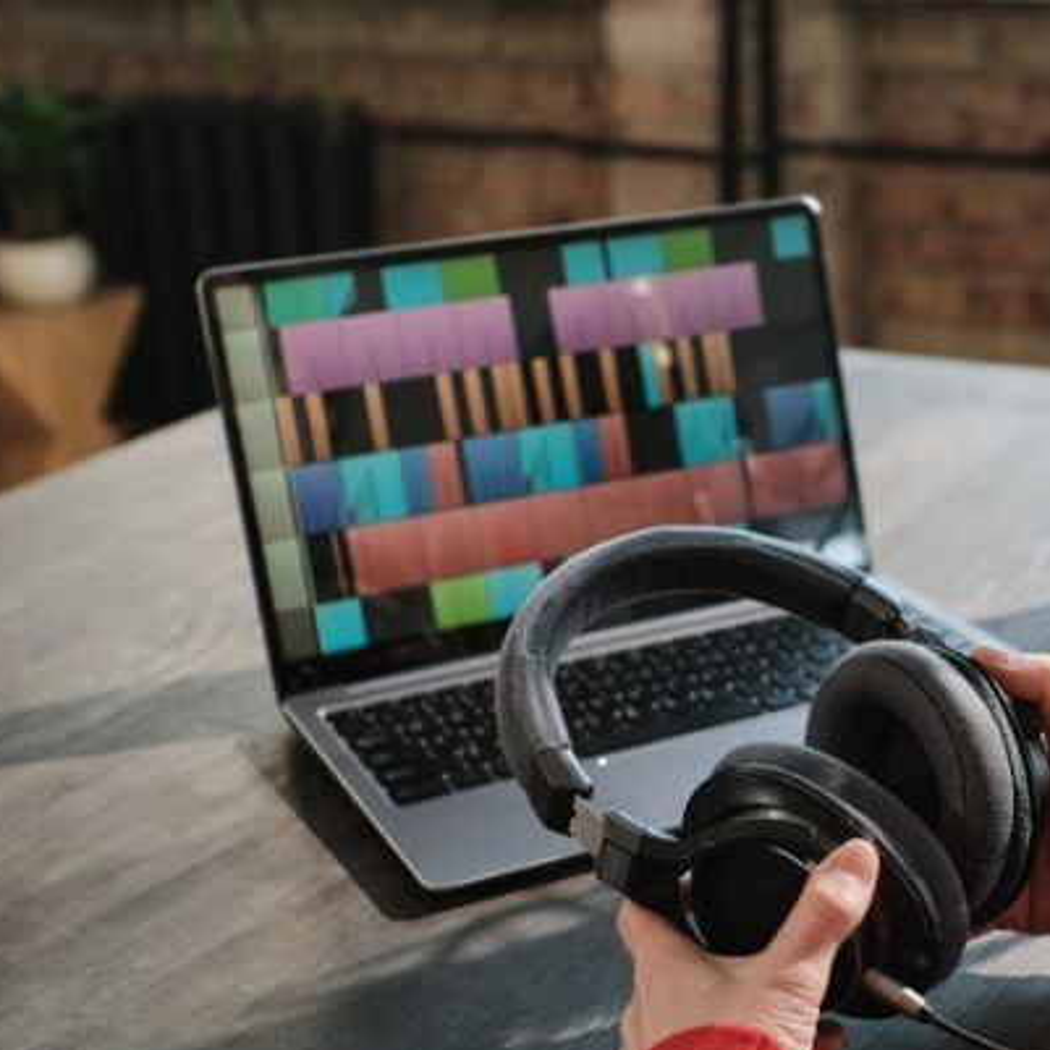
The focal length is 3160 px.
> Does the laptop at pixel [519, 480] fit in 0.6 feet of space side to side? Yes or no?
no
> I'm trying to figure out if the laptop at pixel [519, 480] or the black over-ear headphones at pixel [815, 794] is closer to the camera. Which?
black over-ear headphones
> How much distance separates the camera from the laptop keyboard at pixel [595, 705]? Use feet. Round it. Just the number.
5
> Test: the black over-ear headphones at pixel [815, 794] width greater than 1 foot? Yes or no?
no
